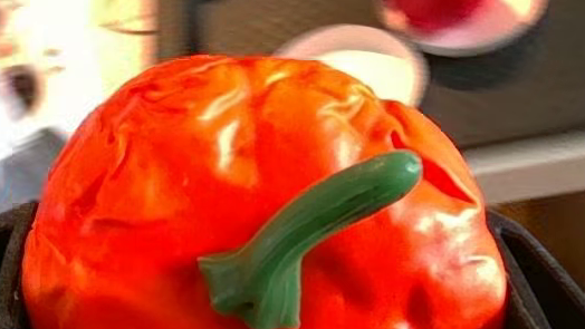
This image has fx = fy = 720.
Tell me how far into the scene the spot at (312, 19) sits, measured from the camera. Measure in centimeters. 61.2
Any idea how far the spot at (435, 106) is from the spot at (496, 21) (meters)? 0.066
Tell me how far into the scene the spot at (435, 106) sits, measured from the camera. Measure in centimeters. 52.0
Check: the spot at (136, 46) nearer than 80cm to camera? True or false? True.
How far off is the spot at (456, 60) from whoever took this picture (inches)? 21.3
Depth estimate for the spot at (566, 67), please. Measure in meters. 0.518
